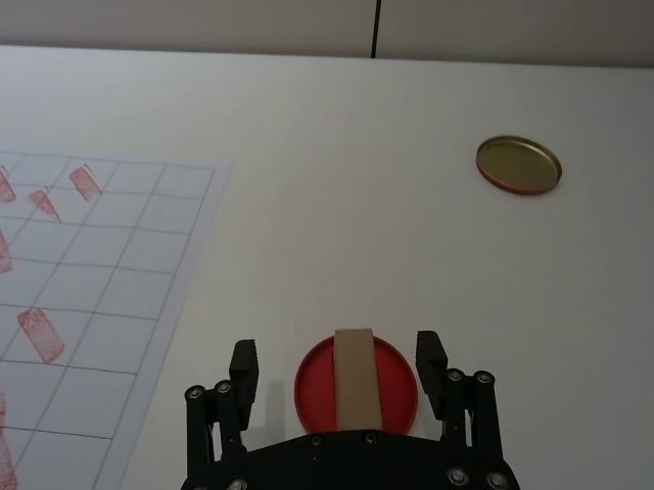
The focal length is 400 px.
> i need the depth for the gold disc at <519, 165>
Roughly 30.3 cm.
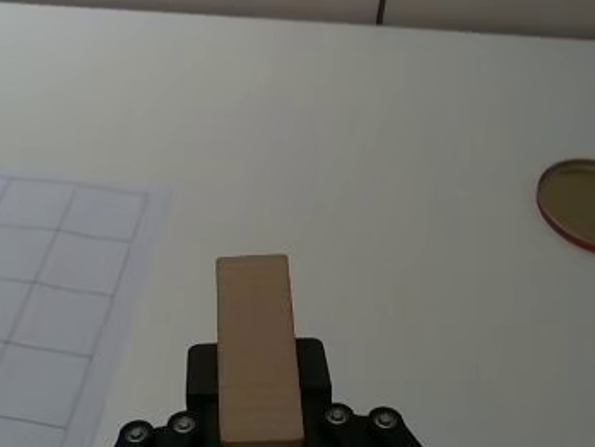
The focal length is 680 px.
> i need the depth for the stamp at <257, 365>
Roughly 15.5 cm.
